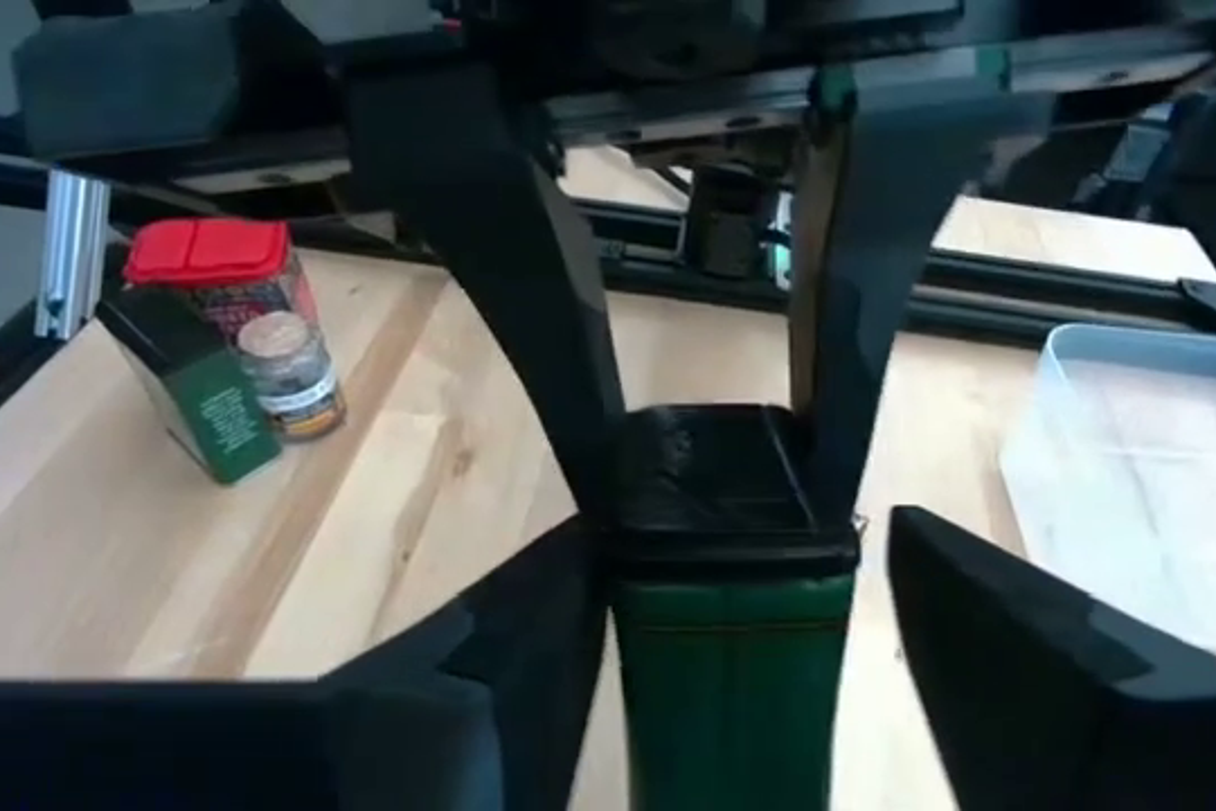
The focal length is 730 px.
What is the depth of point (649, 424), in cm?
12.6
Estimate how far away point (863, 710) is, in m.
0.304
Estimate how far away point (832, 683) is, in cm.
9.5
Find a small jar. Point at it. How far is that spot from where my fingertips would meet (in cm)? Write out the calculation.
Where the fingertips would meet: at (753, 531), depth ≈ 10.9 cm
Small jar: at (284, 359), depth ≈ 33.8 cm
Forward = object depth - fingertip depth = 33.8 - 10.9 = 22.9 cm
Right of the fingertips ≈ -19.5 cm
Down from the fingertips ≈ -4.0 cm
Distance = sqrt(forward^2 + right^2 + down^2) = sqrt(22.9^2 + (-19.5)^2 + (-4.0)^2) = 30.3 cm
